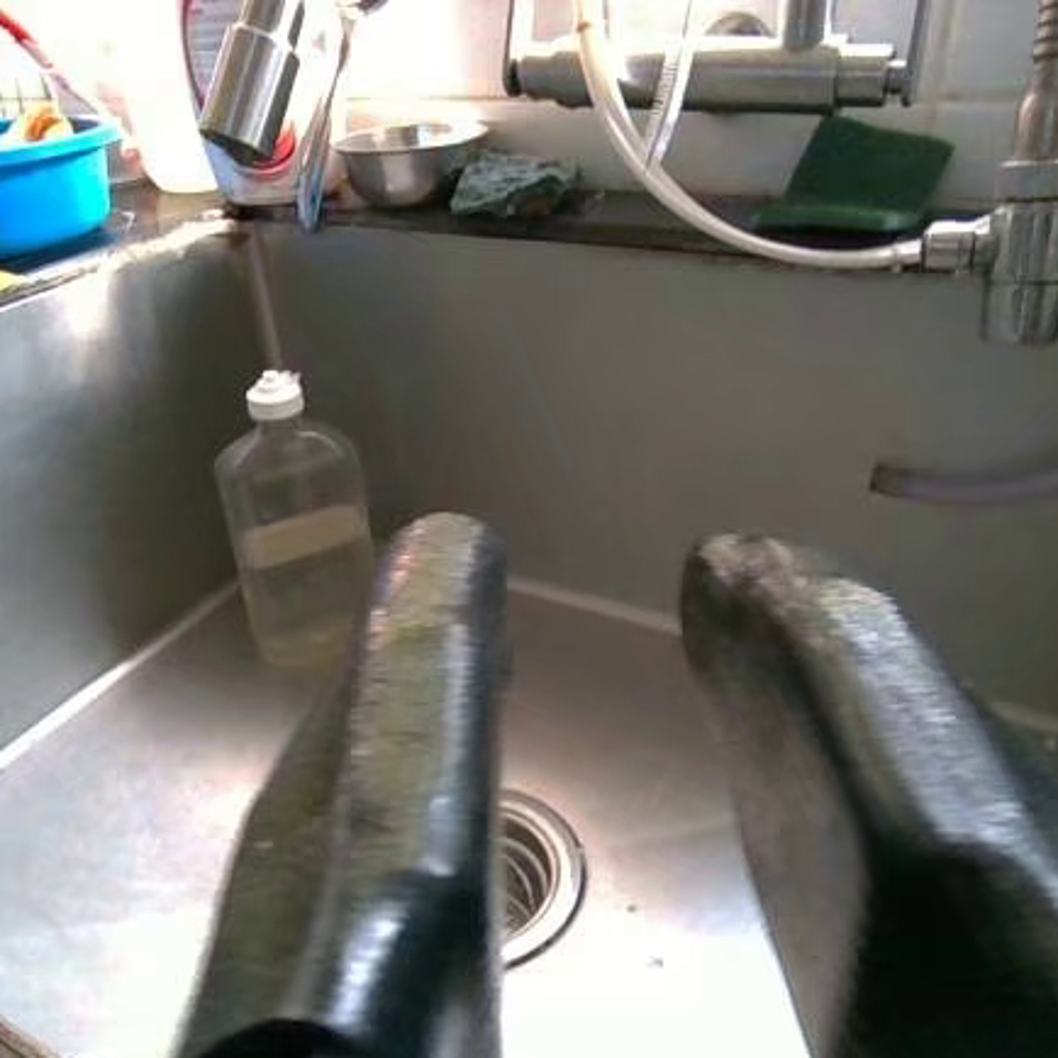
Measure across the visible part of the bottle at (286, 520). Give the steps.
Real span ≈ 7.3 cm
Edge pixels: (231, 533), (364, 502)
Span in pixels = √((364 - 231)² + (533 - 502)²) = 137 px
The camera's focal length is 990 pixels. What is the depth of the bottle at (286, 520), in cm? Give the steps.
Depth = focal length × real span / span in pixels = 990 × 7.3 / 137 = 52.8 cm
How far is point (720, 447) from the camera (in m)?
0.481
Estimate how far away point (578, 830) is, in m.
0.451
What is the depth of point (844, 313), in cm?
41.9
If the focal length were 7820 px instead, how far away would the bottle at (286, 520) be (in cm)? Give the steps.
Depth = focal length × real span / span in pixels = 7820 × 7.3 / 137 = 416.7 cm
